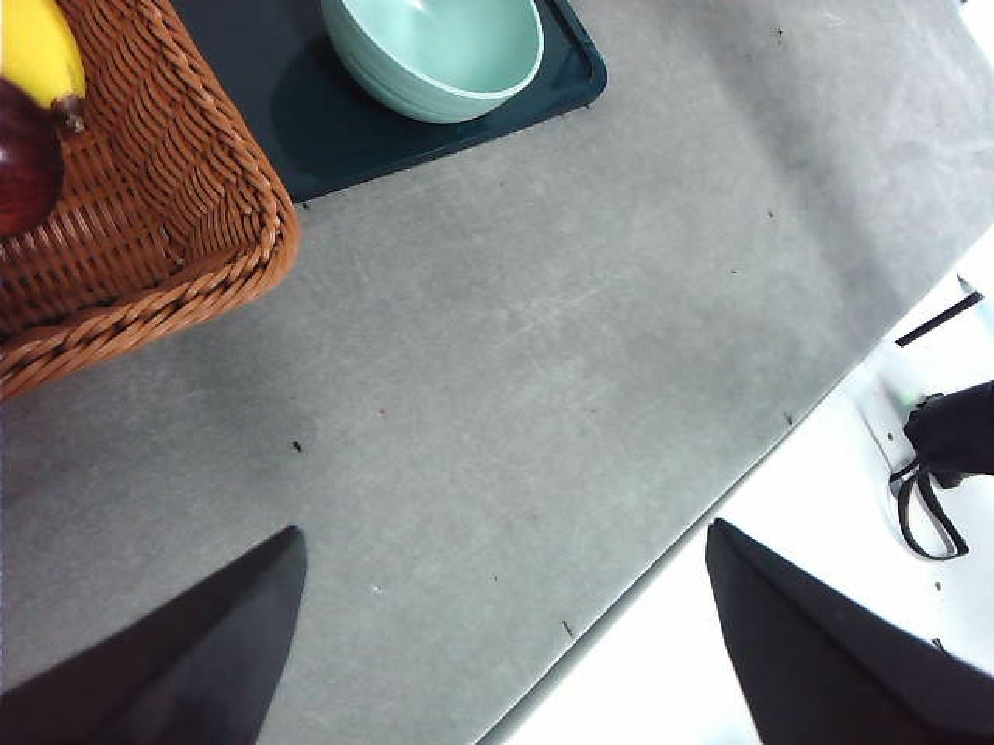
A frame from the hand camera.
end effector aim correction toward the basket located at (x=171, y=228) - left: 146 mm, up: 23 mm
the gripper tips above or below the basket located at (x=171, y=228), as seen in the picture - below
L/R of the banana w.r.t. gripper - left
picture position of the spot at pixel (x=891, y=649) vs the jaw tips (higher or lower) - lower
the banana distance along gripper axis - 186 mm
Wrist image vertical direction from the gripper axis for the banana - up
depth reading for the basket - 305 mm
